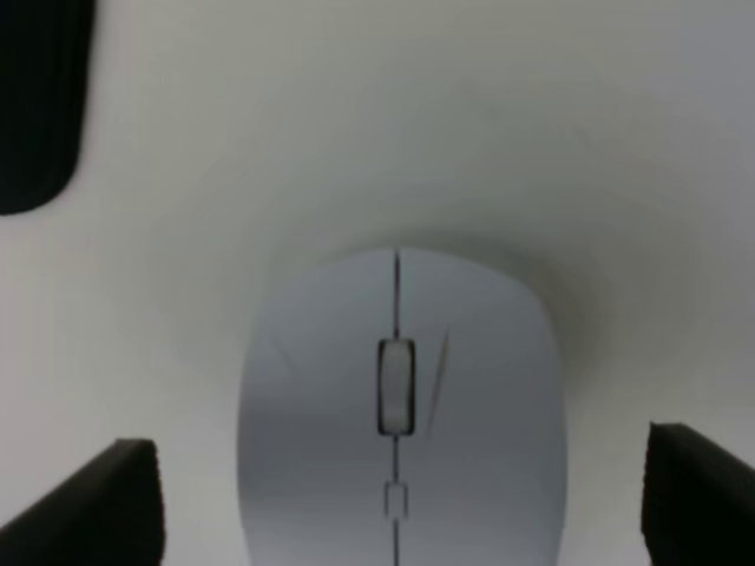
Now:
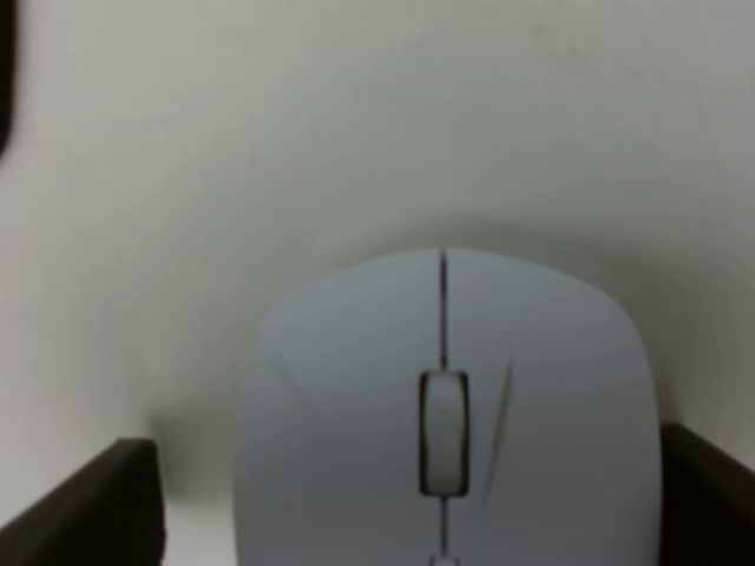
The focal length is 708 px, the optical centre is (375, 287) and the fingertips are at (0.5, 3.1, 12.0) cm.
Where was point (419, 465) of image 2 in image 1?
[377, 411]
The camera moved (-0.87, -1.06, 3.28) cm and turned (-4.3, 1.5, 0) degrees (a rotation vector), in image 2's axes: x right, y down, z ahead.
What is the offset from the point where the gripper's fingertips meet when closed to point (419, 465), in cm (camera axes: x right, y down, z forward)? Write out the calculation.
Match in image 1: (377, 411)
Lens distortion: small
With the camera's turn undone = (377, 411) rotated by (4.3, -1.5, 0) degrees = (359, 357)
Shift in y = 357 - 465 = -108 px
Pixels from centre = 357 - 287 = 70 px
Depth = (focal length * move down - pixels from centre * move ahead) / shift = (708 * (-1.06) - 70 * 3.28) / (-108) = (-750.48 - 229.6) / (-108) = -980.08 / (-108) = 9.1 cm
Right of the camera = (x - centre x) * depth / focal length = (419 - 375) * 9.1 / 708 = 0.6 cm
Down from the camera = (y - centre y) * depth / focal length = (465 - 287) * 9.1 / 708 = 2.3 cm
From the fingertips = (right, down, depth) - fingertips = (0.6, 2.3, 9.1) - (0.5, 3.1, 12.0) = (0.1, -0.8, -2.9) cm
If I closed now, would that point be between the fingertips? no
